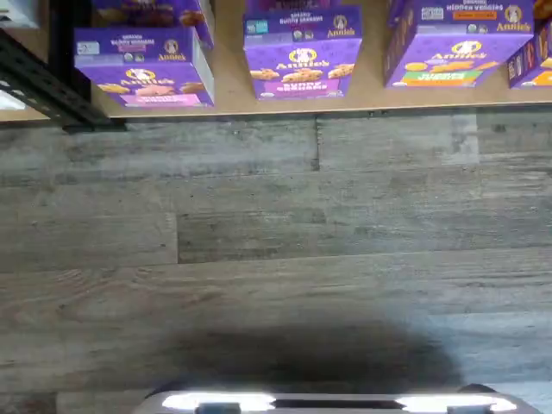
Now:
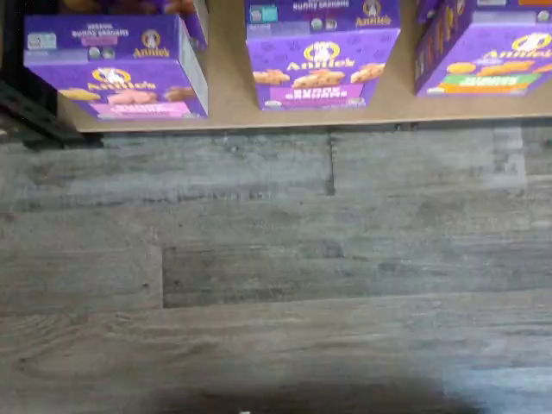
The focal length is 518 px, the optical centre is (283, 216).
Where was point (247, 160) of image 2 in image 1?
[247, 142]
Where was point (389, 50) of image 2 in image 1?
[355, 54]
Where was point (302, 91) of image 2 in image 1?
[290, 85]
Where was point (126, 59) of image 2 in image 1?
[152, 62]
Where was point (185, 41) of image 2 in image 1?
[197, 47]
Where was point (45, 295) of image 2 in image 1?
[80, 253]
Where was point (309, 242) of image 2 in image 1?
[298, 210]
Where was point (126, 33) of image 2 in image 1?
[152, 42]
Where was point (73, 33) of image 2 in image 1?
[112, 42]
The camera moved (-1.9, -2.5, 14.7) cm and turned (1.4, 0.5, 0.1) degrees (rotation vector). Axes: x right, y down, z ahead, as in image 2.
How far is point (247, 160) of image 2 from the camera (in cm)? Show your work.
Match in image 1: (247, 142)
Lens distortion: small
With the camera's turn undone = (247, 142) rotated by (-1.4, -0.5, -0.1) degrees = (242, 155)
Shift in x = 242 - 247 = -5 px, too small to triangulate
Depth ≈ 72.7 cm
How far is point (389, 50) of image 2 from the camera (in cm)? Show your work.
Match in image 1: (355, 54)
Lens distortion: small
With the camera's turn undone = (355, 54) rotated by (-1.4, -0.5, -0.1) degrees = (350, 68)
Shift in x = 350 - 389 = -39 px
Pixels from centre = 350 - 283 = 67 px
Depth = (focal length * move right - pixels from centre * move ahead) / shift = (518 * (-1.9) - 67 * 14.7) / (-39) = (-984.2 - 984.9) / (-39) = -1969.1 / (-39) = 50.5 cm
